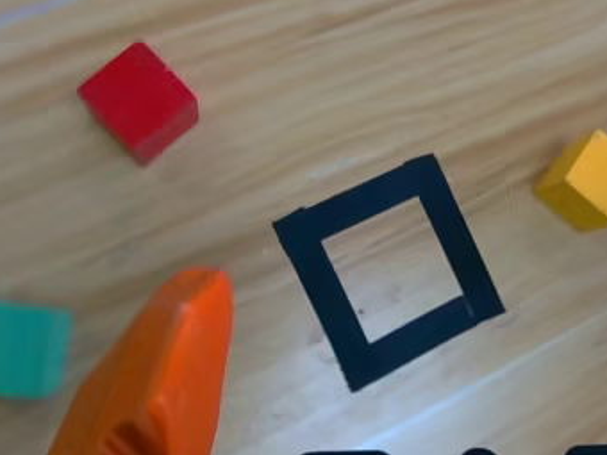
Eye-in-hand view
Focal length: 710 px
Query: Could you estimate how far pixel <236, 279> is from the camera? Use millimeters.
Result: 382 millimeters
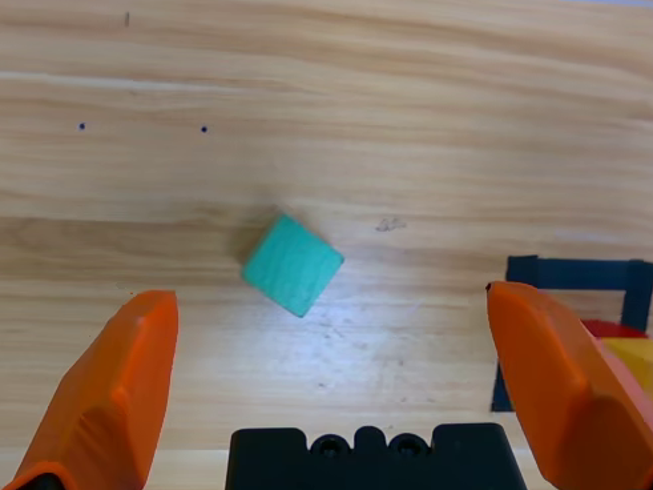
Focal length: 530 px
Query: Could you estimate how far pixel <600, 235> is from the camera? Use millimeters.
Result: 339 millimeters
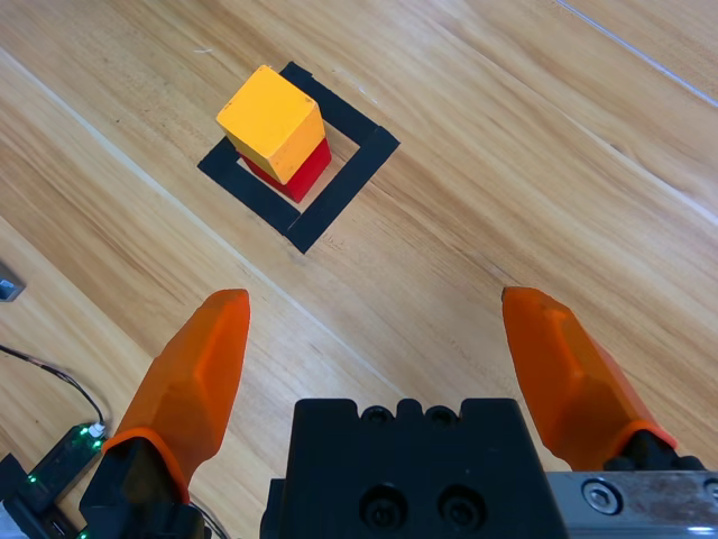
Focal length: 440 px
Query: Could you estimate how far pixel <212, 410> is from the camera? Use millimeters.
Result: 105 millimeters
